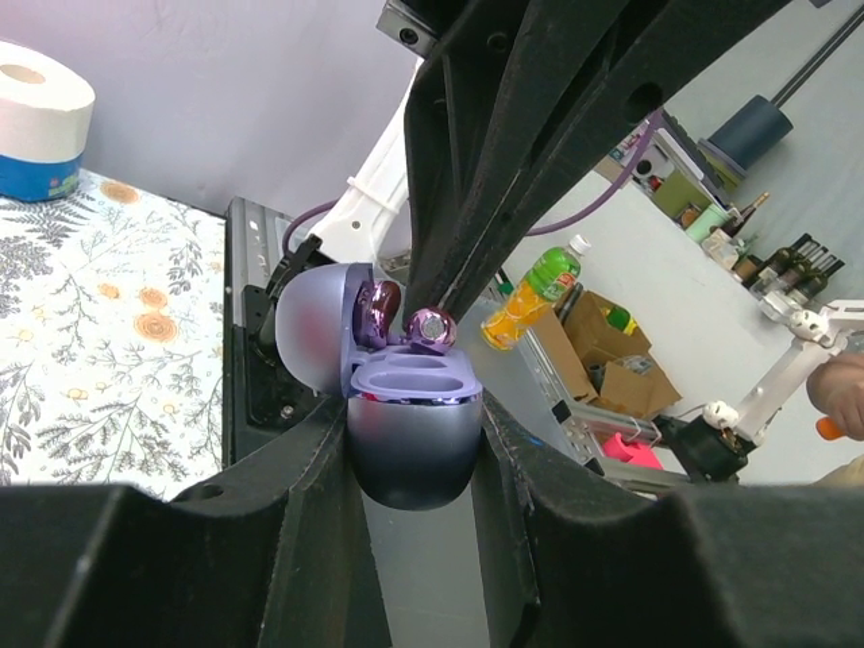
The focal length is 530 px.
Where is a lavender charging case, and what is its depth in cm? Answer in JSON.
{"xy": [415, 404], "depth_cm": 9.9}
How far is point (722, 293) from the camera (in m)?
2.156
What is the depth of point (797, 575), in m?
0.031
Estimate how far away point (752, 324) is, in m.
2.048
